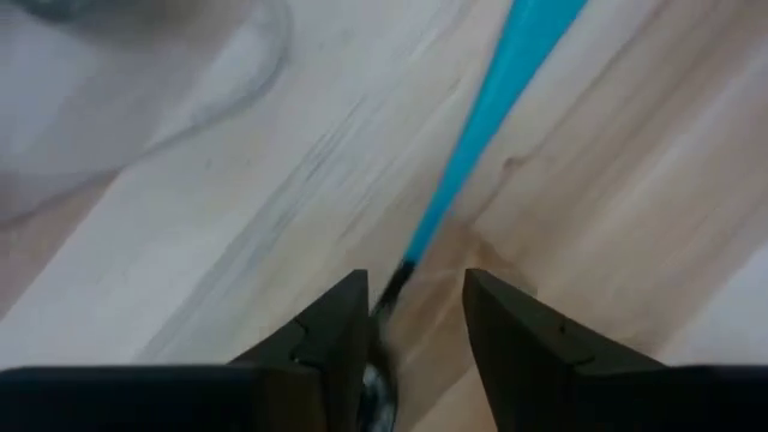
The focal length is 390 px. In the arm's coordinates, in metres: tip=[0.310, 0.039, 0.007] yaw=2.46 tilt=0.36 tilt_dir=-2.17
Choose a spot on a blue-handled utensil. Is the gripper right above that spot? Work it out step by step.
Blue-handled utensil: at (498, 114)
Going straight down, the gripper lands at: (419, 277)
Error right in the image ≈ 0.025 m
Error up in the image ≈ 0.053 m
Image right, in the arm's axes = (cos(yaw), sin(yaw)) = (cos(2.46), sin(2.46)) = (-0.777, 0.630)
Image up, in the arm's axes = (-sin(yaw), cos(yaw)) = (-0.630, -0.777)
Move = error right × image right + error up × image up = 0.025 × (-0.777, 0.630) + 0.053 × (-0.630, -0.777) = (-0.053, -0.025) m
New position = tip + move = (0.310, 0.039) + (-0.053, -0.025) = (0.257, 0.014) m
Length of the move = √((-0.053)² + (-0.025)²) = 0.059 m
Lined up (within 0.02 m)? 0.059 ≥ 0.02, so no
